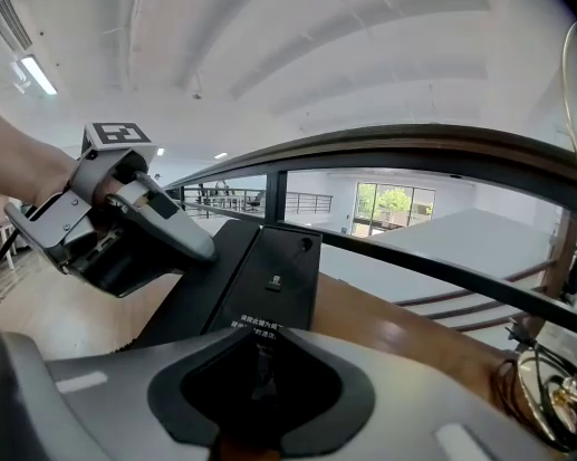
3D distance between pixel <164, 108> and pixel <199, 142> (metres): 1.28
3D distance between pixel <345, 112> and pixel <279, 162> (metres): 5.42
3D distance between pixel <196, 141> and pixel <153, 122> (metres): 1.25
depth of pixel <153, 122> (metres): 3.05
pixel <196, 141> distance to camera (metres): 3.95
